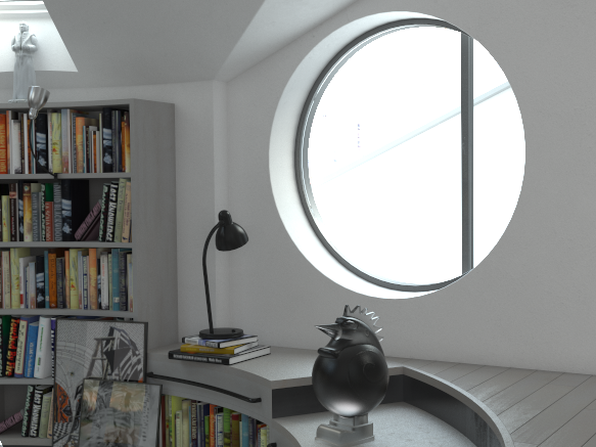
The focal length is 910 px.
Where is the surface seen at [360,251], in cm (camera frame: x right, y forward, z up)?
(175, 2524, -77)

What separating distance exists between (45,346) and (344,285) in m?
1.74

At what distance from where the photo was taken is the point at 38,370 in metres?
5.20

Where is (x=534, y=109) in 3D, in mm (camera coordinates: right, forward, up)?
(1112, 4210, 535)

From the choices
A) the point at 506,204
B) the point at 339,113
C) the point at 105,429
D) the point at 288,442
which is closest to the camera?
the point at 288,442

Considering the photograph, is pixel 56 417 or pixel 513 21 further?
pixel 56 417

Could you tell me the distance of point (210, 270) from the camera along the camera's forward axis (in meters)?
5.11

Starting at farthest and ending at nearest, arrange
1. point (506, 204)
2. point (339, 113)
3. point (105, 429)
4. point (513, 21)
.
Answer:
point (506, 204) > point (339, 113) > point (105, 429) > point (513, 21)

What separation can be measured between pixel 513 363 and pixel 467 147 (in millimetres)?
18147

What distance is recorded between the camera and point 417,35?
1410 inches

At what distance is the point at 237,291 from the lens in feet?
17.0

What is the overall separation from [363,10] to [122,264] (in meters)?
1.89

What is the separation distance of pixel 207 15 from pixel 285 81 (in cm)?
61

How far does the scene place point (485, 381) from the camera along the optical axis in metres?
4.02

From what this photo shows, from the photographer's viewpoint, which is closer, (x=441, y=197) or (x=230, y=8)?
(x=230, y=8)

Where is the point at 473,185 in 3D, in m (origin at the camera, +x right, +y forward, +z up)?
(8.07, 41.18, 1.74)

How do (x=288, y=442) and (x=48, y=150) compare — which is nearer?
(x=288, y=442)

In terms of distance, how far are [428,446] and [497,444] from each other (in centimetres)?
44

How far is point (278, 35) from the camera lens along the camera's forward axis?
477cm

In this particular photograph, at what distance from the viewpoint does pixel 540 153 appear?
13.8ft

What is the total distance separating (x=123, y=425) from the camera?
4865 mm

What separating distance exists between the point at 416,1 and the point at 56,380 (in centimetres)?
282

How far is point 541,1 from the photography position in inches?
164
